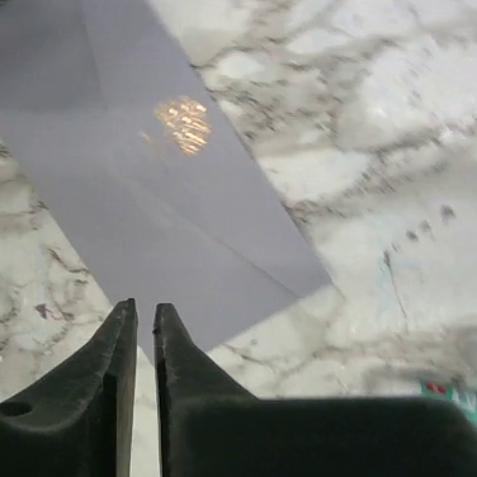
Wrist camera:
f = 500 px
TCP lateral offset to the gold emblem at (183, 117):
right: 1.5 centimetres
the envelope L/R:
left
